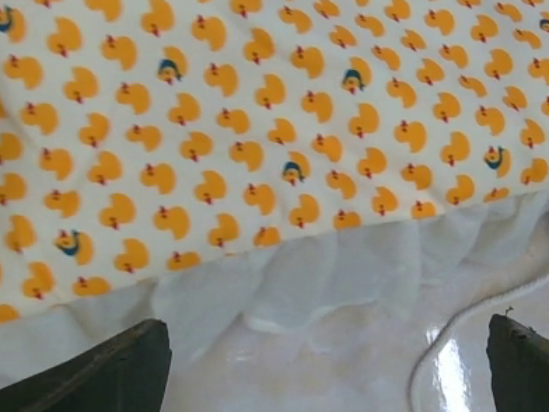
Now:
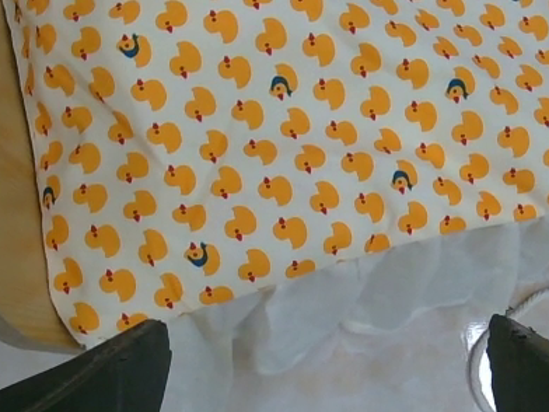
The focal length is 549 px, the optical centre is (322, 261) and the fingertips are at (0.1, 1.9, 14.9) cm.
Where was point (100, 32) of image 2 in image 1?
out of view
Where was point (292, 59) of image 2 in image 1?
[180, 42]
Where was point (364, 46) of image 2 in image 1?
[257, 32]
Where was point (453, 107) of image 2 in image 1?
[349, 98]
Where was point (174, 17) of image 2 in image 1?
out of view
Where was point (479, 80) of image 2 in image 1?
[376, 72]
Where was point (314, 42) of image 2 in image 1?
[203, 25]
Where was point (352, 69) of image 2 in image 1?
[244, 55]
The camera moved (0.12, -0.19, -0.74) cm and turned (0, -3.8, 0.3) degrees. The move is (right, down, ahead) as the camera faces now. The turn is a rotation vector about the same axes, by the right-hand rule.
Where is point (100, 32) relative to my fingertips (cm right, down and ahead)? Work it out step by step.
Same point in image 1: out of view, so can't triangulate
Depth ≈ 26.6 cm
Right of the camera ≈ -10.9 cm
Down from the camera ≈ -11.2 cm
Offset = (right, down, depth) - fingertips = (-10.9, -11.2, 26.6) - (0.1, 1.9, 14.9) = (-11.0, -13.1, 11.7) cm
Would closing now pinch that exact spot? no
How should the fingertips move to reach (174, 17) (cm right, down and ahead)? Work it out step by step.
Same point in image 1: out of view, so can't triangulate
Depth ≈ 26.4 cm
Right of the camera = (x - centre x) · depth / focal length = (174 - 322) · 26.4 / 549 = -7.1 cm
Down from the camera = (y - centre y) · depth / focal length = (17 - 261) · 26.4 / 549 = -11.7 cm
Offset = (right, down, depth) - fingertips = (-7.1, -11.7, 26.4) - (0.1, 1.9, 14.9) = (-7.2, -13.6, 11.5) cm
Would closing now pinch that exact spot? no
